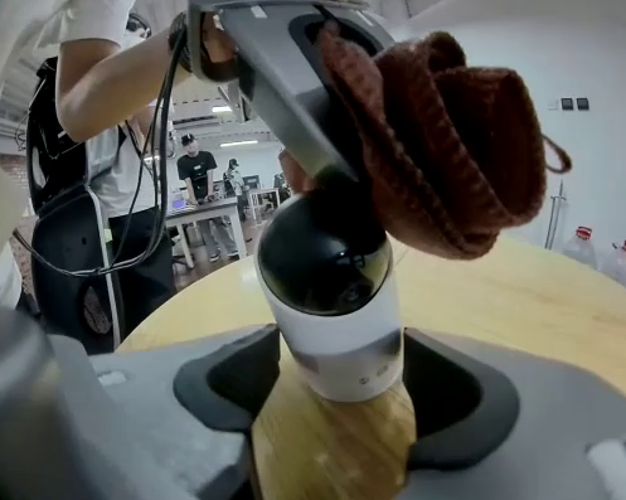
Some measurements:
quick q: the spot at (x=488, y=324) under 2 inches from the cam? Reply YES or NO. NO
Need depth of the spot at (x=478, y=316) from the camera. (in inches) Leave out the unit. 5.8
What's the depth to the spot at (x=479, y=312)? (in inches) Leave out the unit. 6.0
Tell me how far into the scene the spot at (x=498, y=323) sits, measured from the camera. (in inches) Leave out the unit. 5.1
